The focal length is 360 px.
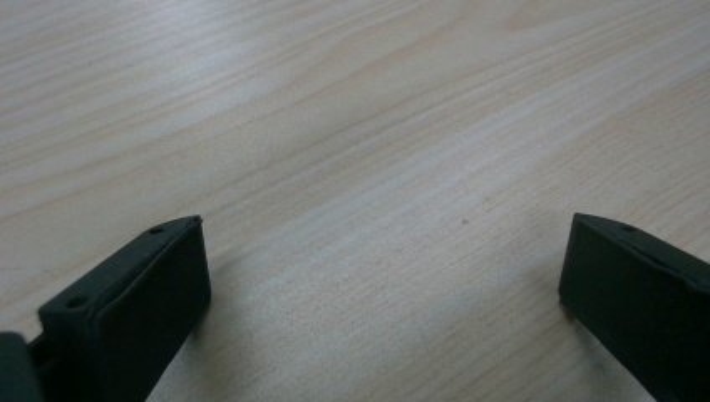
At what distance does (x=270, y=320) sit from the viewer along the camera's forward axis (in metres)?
0.100

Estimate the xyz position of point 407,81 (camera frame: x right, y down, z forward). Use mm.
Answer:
(20, -46, 138)

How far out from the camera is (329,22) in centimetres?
15.0

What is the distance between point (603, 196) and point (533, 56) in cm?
6.3

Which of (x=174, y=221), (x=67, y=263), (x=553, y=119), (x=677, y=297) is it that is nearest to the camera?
(x=677, y=297)

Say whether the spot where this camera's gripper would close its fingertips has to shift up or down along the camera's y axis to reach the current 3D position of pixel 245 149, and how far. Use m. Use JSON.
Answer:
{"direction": "up", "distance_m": 0.025}

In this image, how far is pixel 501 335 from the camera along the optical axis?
101mm

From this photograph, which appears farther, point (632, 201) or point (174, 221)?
point (632, 201)

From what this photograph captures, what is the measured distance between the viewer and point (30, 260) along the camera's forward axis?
0.343 feet

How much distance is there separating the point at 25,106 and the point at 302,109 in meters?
0.097

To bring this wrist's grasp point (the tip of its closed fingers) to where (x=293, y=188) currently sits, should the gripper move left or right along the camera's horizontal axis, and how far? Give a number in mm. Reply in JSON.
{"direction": "left", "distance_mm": 29}

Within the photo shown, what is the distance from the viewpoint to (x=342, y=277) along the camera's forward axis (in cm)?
10.6

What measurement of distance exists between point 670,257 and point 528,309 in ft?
0.151

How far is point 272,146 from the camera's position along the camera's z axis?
12.4cm

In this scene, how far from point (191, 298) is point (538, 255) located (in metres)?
0.098

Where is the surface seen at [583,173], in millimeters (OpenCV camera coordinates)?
(78, -10, 124)

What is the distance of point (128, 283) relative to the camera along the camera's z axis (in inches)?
2.39

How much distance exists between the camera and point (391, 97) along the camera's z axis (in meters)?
0.134

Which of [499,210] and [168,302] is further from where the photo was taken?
[499,210]

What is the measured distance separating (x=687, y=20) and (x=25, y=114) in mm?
264

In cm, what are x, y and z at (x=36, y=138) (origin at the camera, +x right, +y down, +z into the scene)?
(-10.8, -2.1, 12.2)

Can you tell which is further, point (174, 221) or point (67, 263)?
point (67, 263)

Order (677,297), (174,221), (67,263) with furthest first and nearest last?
1. (67,263)
2. (174,221)
3. (677,297)

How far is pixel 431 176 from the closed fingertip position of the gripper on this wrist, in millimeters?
23

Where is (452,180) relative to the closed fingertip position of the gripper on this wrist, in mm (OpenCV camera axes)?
(23, -15, 7)

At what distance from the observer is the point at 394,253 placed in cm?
11.0

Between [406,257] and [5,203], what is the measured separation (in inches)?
4.88
